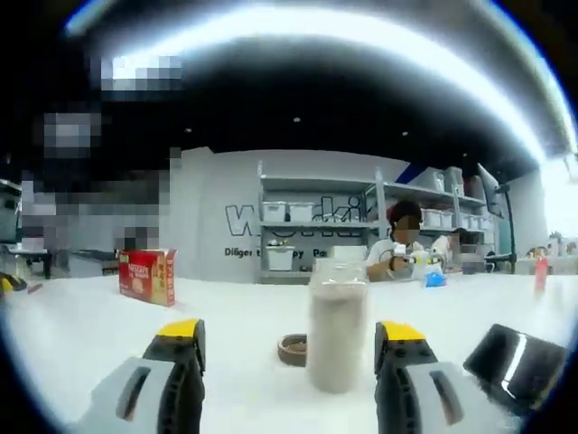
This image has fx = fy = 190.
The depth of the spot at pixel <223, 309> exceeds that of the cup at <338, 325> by 0.35 m.
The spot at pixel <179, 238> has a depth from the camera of 2.44 m.
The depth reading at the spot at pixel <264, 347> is 0.31 m.
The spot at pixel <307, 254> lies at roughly 2.70 m from the camera.
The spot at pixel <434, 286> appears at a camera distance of 0.71 m.
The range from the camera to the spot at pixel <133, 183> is 3.04 m.
